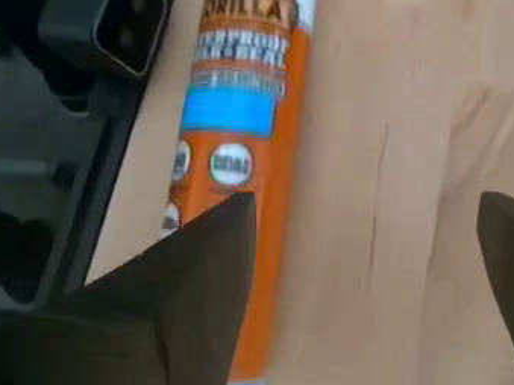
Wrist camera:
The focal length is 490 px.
What's the remaining forward stroke to the tube? No need to be exact. Reply in plain English.

77 mm more.

How far do the fingertips need to slide left or right to match up with the tube? No need to be exact. Reply in plain English.

Just about 47 mm left.

